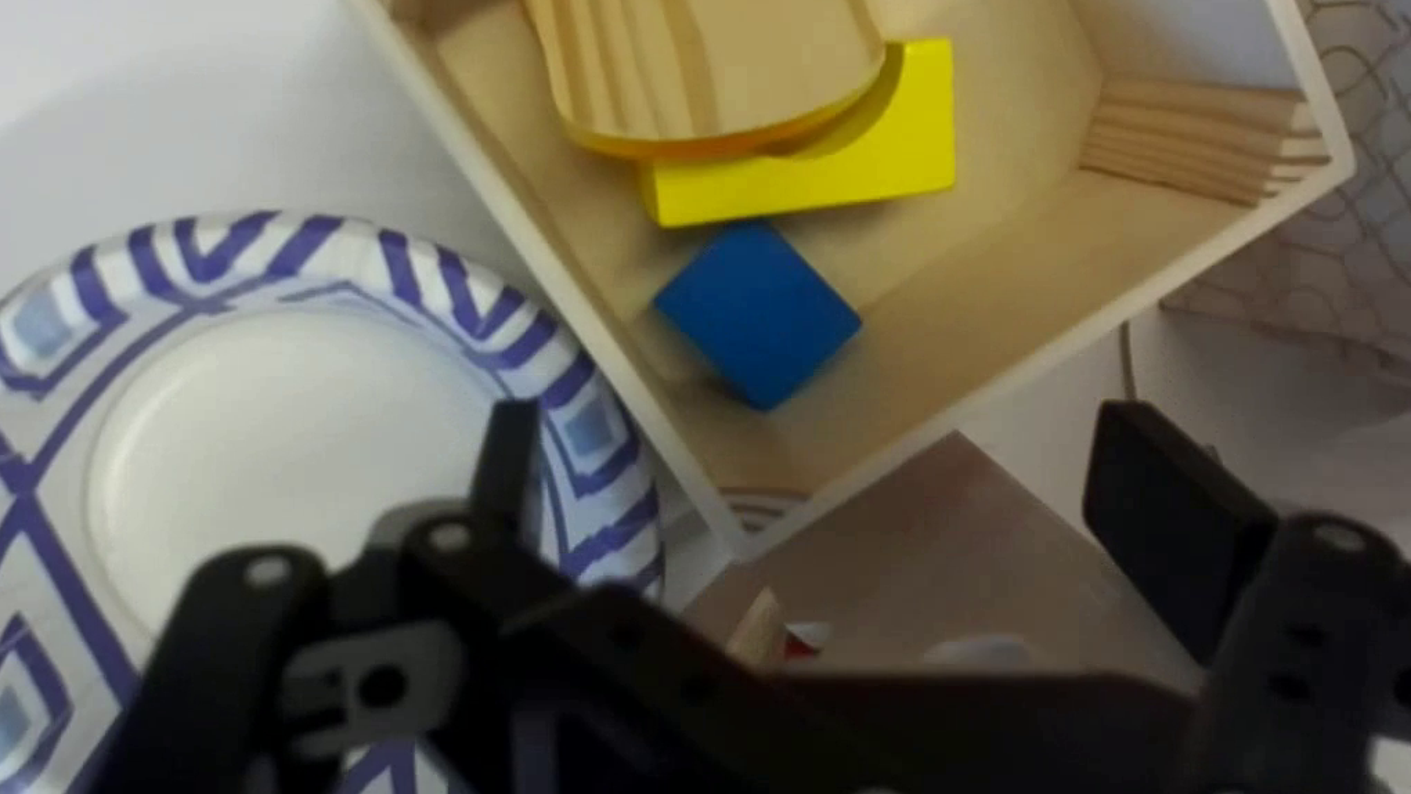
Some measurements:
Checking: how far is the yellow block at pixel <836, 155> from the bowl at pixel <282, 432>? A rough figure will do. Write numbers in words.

thirteen centimetres

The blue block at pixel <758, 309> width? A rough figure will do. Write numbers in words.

three centimetres

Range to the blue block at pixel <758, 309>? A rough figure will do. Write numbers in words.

twenty-one centimetres

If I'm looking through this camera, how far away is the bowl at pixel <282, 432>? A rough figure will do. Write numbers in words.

twenty-two centimetres

